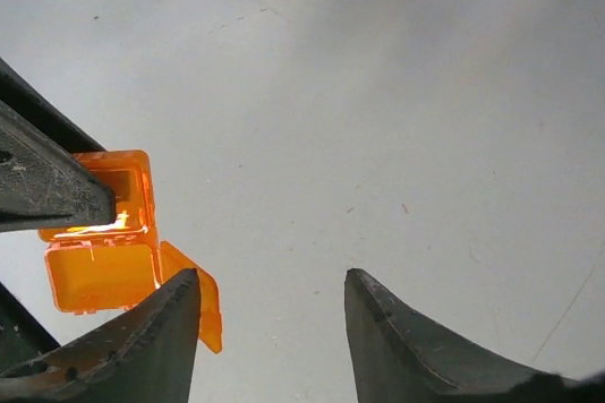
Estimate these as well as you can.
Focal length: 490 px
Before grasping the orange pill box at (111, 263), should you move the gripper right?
no

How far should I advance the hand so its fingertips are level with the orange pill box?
roughly 0.7 inches

